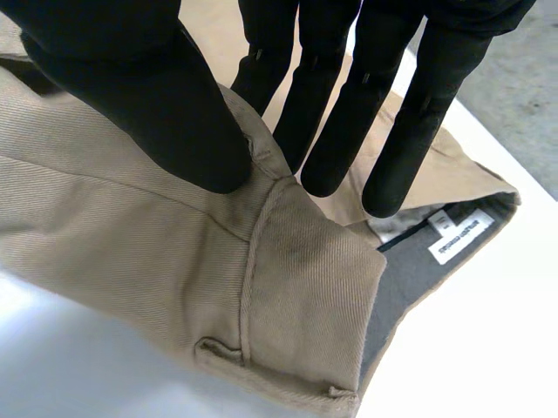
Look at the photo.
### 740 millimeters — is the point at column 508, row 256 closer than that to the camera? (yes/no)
yes

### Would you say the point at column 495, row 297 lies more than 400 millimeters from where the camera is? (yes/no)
no

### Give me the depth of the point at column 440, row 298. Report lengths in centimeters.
25.6 centimeters

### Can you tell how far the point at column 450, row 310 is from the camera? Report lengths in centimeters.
25.4 centimeters

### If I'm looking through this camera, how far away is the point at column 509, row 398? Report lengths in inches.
9.1 inches

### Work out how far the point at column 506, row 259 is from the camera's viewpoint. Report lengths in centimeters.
34.7 centimeters

